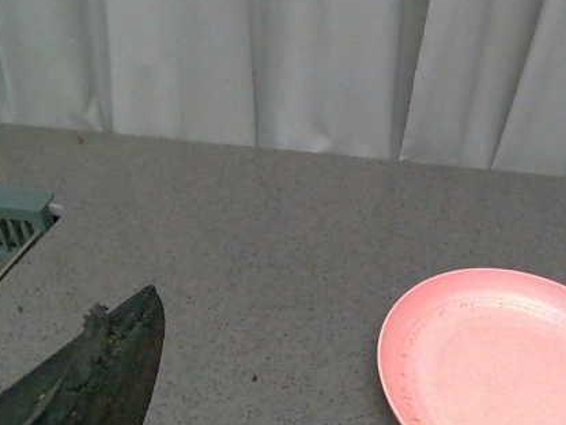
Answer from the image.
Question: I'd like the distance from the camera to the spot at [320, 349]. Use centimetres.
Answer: Looks like 46 cm.

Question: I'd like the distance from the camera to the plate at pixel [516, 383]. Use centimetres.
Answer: Looks like 42 cm.

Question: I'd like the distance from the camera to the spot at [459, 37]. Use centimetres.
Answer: Looks like 62 cm.

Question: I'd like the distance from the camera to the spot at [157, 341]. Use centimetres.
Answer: Looks like 10 cm.

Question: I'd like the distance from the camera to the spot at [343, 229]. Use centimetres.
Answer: Looks like 60 cm.

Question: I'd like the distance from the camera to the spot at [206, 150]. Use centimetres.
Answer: Looks like 76 cm.

